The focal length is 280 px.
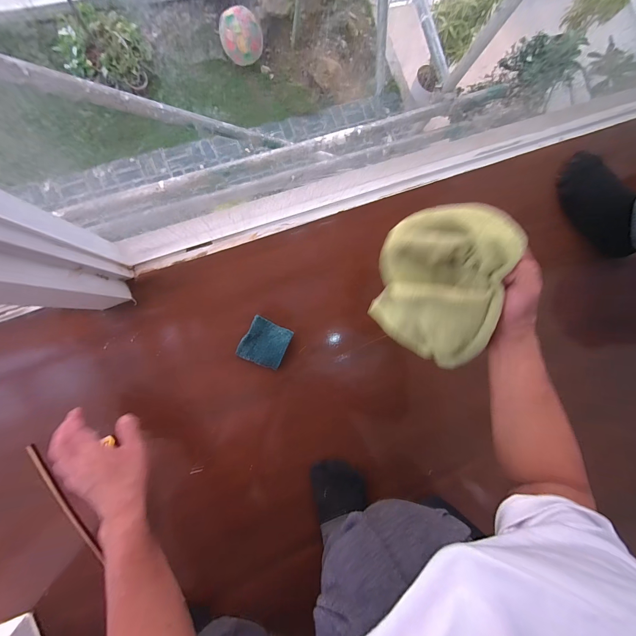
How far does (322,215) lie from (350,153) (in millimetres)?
807

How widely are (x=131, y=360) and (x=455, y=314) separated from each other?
0.496 metres

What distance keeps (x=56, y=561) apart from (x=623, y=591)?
83.2 cm

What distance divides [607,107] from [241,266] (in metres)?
0.852

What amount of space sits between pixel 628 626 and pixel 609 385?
122.4 centimetres

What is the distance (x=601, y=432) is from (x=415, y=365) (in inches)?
38.25

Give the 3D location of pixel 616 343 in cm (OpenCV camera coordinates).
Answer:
(97.5, 8.3, 91.7)

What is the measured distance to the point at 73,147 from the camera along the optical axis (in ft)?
0.603

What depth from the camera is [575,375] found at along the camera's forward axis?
1.106 meters

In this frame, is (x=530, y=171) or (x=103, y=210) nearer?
(x=530, y=171)

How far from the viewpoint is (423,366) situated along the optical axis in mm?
628

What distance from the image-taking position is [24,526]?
516 mm

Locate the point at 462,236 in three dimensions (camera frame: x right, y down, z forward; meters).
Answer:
(0.157, -0.089, 0.306)

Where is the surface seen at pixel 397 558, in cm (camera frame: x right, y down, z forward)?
(5.5, 16.6, 19.3)

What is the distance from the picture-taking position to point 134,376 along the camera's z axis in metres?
0.471

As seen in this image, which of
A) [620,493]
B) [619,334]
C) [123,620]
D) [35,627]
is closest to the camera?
[123,620]

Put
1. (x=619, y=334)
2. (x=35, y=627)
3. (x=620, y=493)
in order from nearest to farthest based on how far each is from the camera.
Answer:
(x=35, y=627) → (x=619, y=334) → (x=620, y=493)

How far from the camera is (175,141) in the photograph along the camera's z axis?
7.263 ft

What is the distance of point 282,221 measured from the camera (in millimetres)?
471

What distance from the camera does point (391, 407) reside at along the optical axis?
683 millimetres

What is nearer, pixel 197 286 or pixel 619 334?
pixel 197 286

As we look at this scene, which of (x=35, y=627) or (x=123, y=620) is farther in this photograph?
(x=35, y=627)

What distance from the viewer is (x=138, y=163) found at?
7.330 feet
